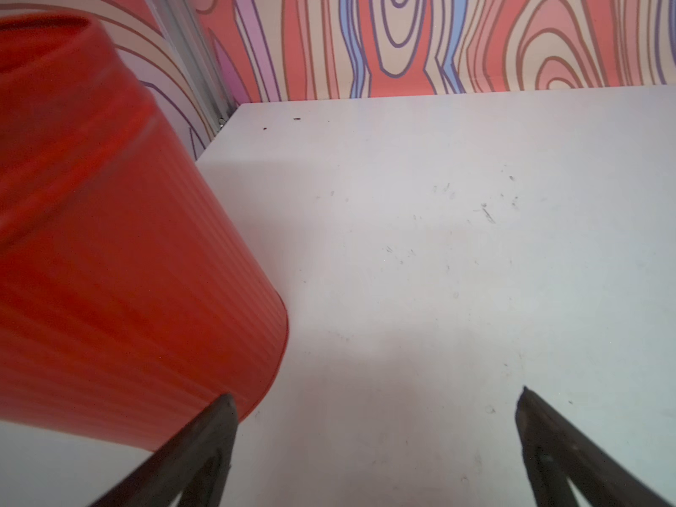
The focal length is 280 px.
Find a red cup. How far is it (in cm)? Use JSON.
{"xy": [128, 317], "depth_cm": 8.7}
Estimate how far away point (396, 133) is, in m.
0.325
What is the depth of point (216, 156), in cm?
33.2
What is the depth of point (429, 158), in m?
0.290
